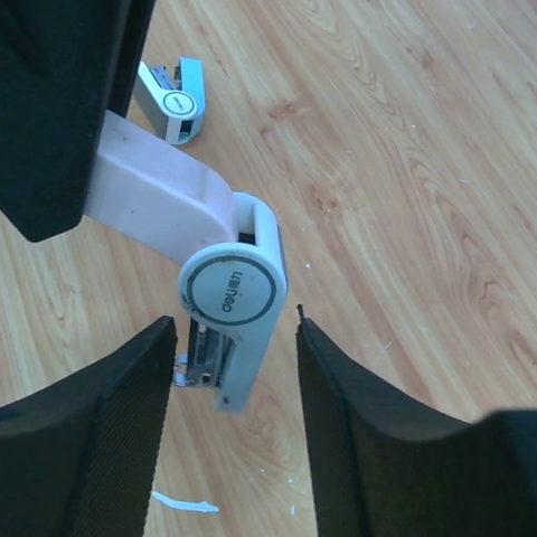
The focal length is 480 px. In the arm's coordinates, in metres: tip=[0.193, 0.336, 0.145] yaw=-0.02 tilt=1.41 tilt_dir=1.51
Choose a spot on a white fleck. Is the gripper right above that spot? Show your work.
White fleck: pixel (187, 506)
Spot straight below the gripper: (234, 328)
Offset right in the picture ≈ 0.007 m (measured in the arm's xy plane; from this camera angle, the point appears left of the landing spot)
Offset up in the picture ≈ -0.041 m
Picture right, in the arm's axes = (cos(yaw), sin(yaw)) = (cos(-0.02), sin(-0.02)) = (1.000, -0.020)
Picture up, in the arm's axes = (-sin(yaw), cos(yaw)) = (0.020, 1.000)
Move = offset right * picture right + offset up * picture up = 0.007 * (1.000, -0.020) + (-0.041) * (0.020, 1.000) = (0.006, -0.041) m
New position = tip + move = (0.193, 0.336) + (0.006, -0.041) = (0.199, 0.295) m
Distance to move = sqrt(0.006^2 + (-0.041)^2) = 0.041 m
Lined up (within 0.02 m)? 0.041 >= 0.02, so no
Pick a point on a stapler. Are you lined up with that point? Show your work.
Stapler: pixel (170, 97)
Spot straight below the gripper: (234, 328)
Offset right in the picture ≈ -0.029 m
Offset up in the picture ≈ 0.202 m
Picture right, in the arm's axes = (cos(yaw), sin(yaw)) = (cos(-0.02), sin(-0.02)) = (1.000, -0.020)
Picture up, in the arm's axes = (-sin(yaw), cos(yaw)) = (0.020, 1.000)
Move = offset right * picture right + offset up * picture up = -0.029 * (1.000, -0.020) + 0.202 * (0.020, 1.000) = (-0.025, 0.203) m
New position = tip + move = (0.193, 0.336) + (-0.025, 0.203) = (0.168, 0.539) m
Distance to move = sqrt((-0.025)^2 + 0.203^2) = 0.205 m
Lined up (within 0.02 m)? 0.205 >= 0.02, so no
